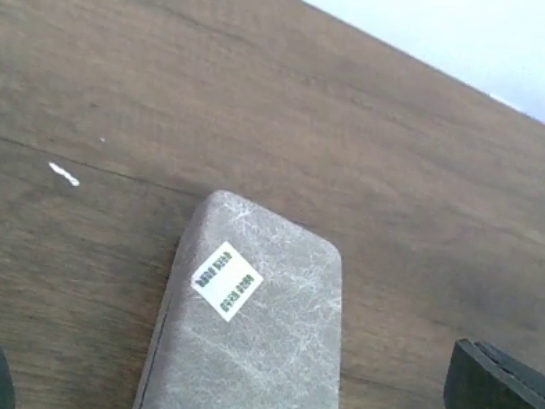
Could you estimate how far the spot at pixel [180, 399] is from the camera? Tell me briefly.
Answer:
16.3 centimetres.
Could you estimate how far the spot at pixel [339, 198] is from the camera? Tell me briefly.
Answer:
31.8 centimetres.
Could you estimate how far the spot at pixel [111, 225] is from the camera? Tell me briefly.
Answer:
22.2 centimetres.
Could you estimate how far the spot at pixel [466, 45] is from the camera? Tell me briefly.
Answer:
51.9 centimetres.
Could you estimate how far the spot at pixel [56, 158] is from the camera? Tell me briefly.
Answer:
22.4 centimetres.
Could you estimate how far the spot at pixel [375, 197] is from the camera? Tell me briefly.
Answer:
33.8 centimetres.
